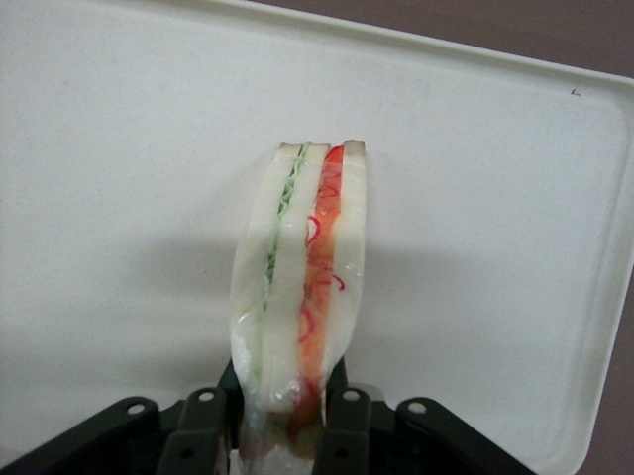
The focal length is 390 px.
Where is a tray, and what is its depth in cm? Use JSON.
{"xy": [120, 198], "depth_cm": 20.0}
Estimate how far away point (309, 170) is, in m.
0.16
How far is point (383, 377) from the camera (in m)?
0.24
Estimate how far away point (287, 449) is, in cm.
12.2
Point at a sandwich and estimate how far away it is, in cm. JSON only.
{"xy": [298, 287], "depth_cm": 13.4}
